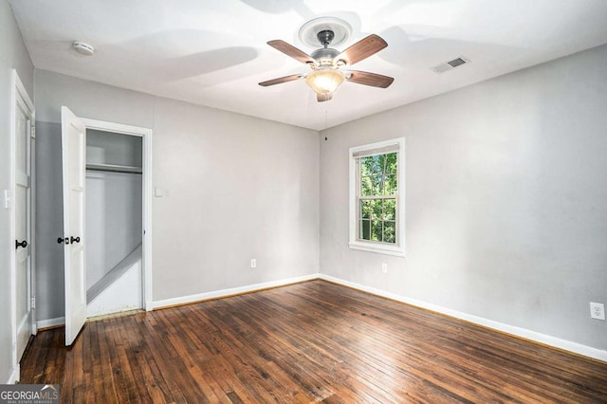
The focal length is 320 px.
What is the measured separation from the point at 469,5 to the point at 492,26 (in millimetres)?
385

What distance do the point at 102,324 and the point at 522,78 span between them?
498 cm

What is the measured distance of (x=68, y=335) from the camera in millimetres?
2809

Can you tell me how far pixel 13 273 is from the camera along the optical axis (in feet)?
7.29

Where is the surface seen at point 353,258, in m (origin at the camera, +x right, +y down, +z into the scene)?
(0.77, 0.88, 4.90)

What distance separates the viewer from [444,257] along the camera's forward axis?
3.74m

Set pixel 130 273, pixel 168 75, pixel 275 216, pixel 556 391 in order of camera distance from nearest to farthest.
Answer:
pixel 556 391
pixel 168 75
pixel 130 273
pixel 275 216

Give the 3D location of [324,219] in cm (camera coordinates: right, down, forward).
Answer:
(37, 30, 545)

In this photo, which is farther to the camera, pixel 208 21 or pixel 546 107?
pixel 546 107

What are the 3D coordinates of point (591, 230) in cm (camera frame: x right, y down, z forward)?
(245, 25, 269)

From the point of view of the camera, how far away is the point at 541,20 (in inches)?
90.6

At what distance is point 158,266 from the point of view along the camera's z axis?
3877mm

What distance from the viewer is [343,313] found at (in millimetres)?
3750

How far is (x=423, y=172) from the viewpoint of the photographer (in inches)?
157

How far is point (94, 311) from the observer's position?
3.68 metres

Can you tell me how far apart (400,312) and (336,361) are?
4.93 feet

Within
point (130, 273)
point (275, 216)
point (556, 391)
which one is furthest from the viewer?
point (275, 216)

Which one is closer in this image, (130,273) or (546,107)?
(546,107)

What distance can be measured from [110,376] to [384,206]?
3621 millimetres

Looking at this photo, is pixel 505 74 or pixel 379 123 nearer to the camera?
pixel 505 74

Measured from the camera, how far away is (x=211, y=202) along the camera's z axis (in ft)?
14.1

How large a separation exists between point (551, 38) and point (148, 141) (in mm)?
4114

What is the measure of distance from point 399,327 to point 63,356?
3.09m
